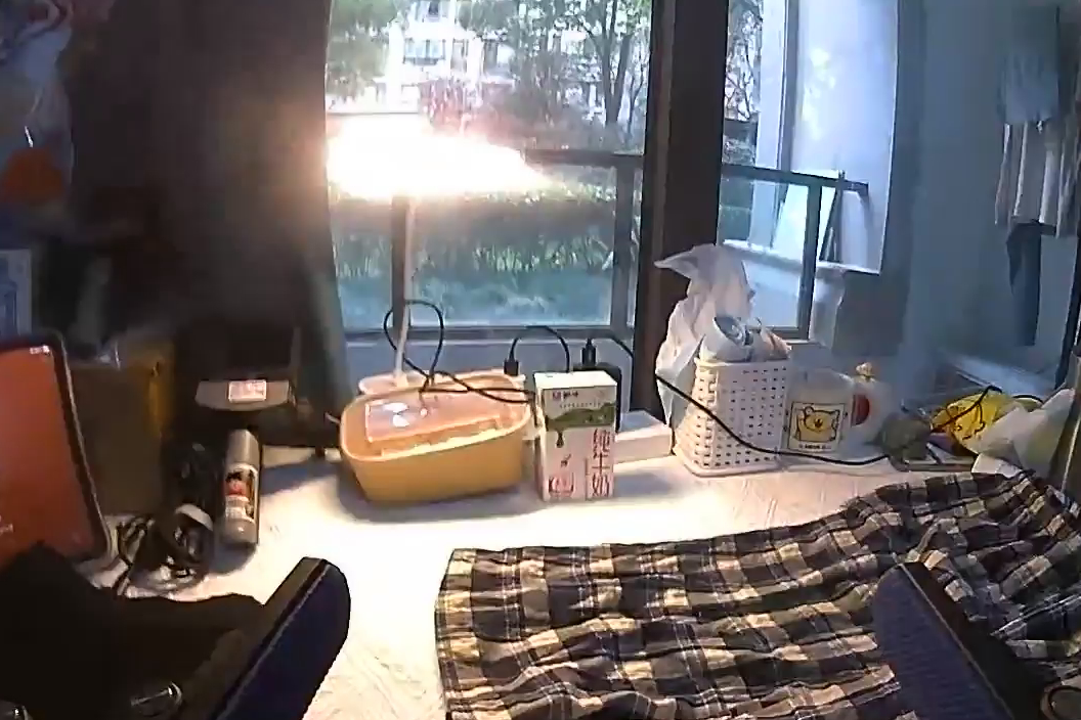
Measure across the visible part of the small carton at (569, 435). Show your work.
True size ≈ 6.4 cm
Opposite edges: (538, 436), (614, 434)
Size in pixels = √((614 - 538)² + (436 - 434)²) = 76 px
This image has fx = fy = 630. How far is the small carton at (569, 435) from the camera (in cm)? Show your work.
Depth = focal length × true size / size in pixels = 630 × 6.4 / 76 = 53.1 cm
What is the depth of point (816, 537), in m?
0.437
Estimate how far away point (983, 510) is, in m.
0.448
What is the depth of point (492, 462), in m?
0.499
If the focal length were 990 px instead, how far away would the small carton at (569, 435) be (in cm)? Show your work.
Depth = focal length × true size / size in pixels = 990 × 6.4 / 76 = 83.4 cm
